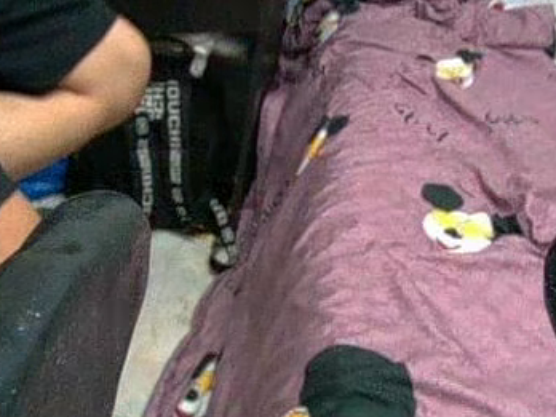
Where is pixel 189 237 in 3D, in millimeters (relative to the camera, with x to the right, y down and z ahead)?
(-178, 58, 1324)

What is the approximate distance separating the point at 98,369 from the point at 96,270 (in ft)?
0.044

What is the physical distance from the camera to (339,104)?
3.283 ft

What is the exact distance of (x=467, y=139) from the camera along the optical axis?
929 mm

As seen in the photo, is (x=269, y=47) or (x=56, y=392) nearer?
(x=56, y=392)

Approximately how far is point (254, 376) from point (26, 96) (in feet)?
1.342

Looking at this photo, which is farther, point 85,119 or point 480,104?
point 480,104

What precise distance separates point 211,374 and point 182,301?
0.236 meters

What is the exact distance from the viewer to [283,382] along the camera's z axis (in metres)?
0.607

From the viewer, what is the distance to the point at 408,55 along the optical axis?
44.49 inches

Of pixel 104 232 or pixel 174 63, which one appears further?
pixel 174 63

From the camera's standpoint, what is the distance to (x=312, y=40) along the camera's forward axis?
4.300 feet

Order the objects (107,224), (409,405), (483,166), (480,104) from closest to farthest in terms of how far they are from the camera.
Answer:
(107,224) < (409,405) < (483,166) < (480,104)

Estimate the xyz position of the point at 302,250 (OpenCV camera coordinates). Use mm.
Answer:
(29, 48, 742)

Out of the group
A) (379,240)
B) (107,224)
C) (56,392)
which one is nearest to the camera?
(56,392)

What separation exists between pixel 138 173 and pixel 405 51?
1.752ft

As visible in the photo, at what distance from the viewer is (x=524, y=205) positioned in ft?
2.500

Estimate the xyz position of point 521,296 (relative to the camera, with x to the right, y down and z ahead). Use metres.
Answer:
(0.253, 0.091, 0.660)

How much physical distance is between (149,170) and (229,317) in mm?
326

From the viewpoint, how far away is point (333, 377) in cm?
56.1

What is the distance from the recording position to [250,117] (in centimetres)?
122.1

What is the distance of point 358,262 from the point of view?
67.7cm

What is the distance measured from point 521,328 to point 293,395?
0.234 m
